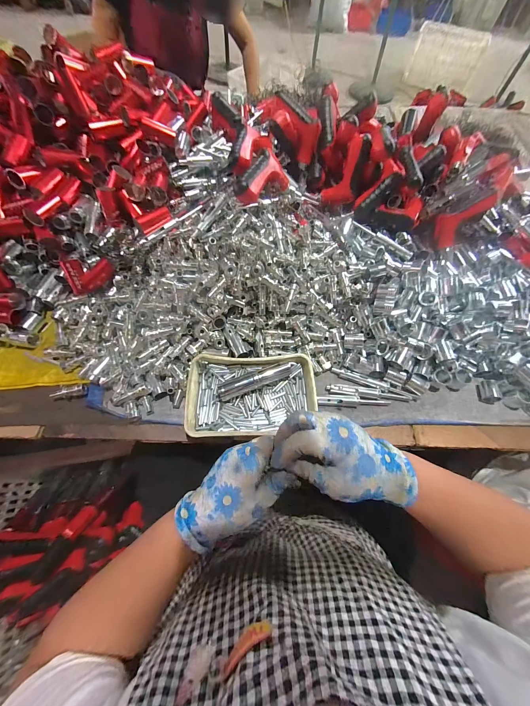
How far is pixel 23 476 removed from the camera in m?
0.71

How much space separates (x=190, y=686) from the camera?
0.17 m

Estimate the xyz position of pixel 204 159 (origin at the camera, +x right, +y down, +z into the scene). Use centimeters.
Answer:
(-12.1, -39.1, 50.8)

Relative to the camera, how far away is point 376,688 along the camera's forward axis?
6.61 inches

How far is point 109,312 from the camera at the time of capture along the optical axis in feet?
1.48

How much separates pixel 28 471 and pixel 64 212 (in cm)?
72.4

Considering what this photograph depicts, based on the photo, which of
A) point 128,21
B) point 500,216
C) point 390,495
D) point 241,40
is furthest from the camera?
point 241,40

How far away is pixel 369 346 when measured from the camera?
0.48 m

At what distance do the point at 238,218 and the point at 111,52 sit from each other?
47.7 centimetres

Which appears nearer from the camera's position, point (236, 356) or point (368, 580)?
point (368, 580)

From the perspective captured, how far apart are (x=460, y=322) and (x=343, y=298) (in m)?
0.21

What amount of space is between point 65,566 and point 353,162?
101.1cm

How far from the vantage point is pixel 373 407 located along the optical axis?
0.44 meters

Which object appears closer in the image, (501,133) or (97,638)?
(97,638)

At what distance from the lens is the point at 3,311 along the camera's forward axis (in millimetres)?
459

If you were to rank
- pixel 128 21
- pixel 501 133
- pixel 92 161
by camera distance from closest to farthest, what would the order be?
pixel 92 161 → pixel 501 133 → pixel 128 21

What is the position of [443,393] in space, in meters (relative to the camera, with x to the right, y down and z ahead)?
(0.332, 0.076, 0.467)

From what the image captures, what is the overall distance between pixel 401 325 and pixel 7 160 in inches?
30.28

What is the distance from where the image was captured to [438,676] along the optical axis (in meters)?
0.17

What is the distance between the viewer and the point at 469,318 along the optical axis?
1.474ft

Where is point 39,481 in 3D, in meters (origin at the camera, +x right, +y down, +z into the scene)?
(-0.672, 0.383, 0.751)

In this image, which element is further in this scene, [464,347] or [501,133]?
[501,133]

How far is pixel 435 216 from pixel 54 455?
1.24 meters
